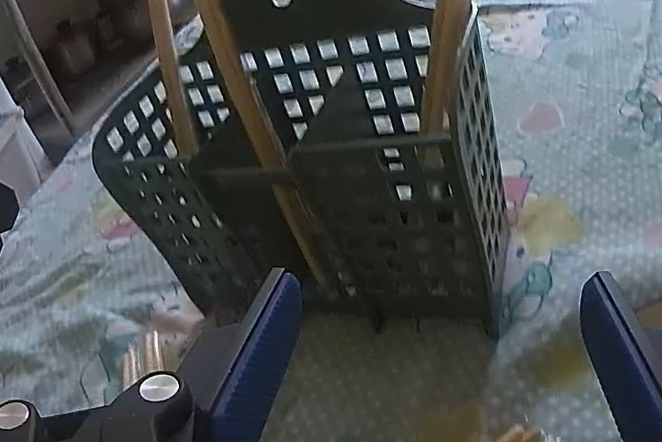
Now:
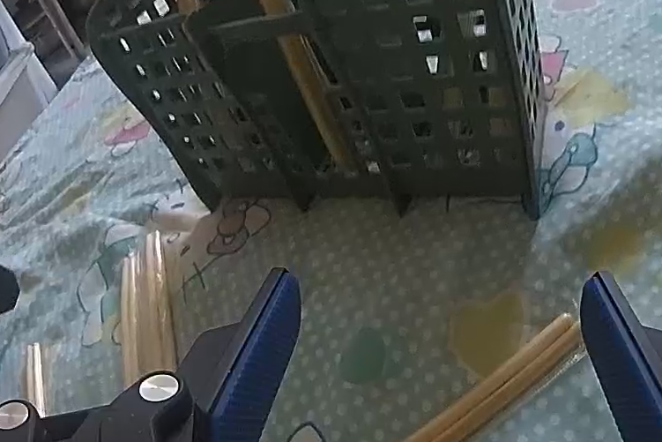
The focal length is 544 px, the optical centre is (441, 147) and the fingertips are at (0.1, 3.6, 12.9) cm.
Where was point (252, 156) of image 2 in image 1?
[243, 274]
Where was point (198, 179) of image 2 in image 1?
[193, 287]
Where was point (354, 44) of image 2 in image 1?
[335, 199]
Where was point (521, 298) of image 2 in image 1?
[480, 413]
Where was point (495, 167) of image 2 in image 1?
[460, 296]
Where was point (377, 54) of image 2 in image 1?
[355, 207]
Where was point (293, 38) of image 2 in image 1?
[285, 188]
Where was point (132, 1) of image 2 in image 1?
[132, 124]
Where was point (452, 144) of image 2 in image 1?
[422, 278]
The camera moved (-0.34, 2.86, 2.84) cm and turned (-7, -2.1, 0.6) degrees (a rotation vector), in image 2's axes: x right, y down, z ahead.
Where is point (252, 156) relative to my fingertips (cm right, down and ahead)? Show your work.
In image 1: (243, 274)
Lens distortion: too large to triangulate
Depth by eye ≈ 23.4 cm
Right of the camera ≈ -8.5 cm
Down from the camera ≈ 0.4 cm
Offset = (right, down, depth) - fingertips = (-8.5, 0.4, 23.4) - (0.1, 3.6, 12.9) = (-8.6, -3.2, 10.5) cm
Between the fingers? no
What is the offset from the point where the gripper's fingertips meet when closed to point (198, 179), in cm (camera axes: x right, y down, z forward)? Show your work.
In image 1: (193, 287)
Lens distortion: too large to triangulate
Depth by eye ≈ 25.3 cm
Right of the camera ≈ -12.2 cm
Down from the camera ≈ 1.6 cm
Offset = (right, down, depth) - fingertips = (-12.2, 1.6, 25.3) - (0.1, 3.6, 12.9) = (-12.3, -2.0, 12.4) cm
Between the fingers? no
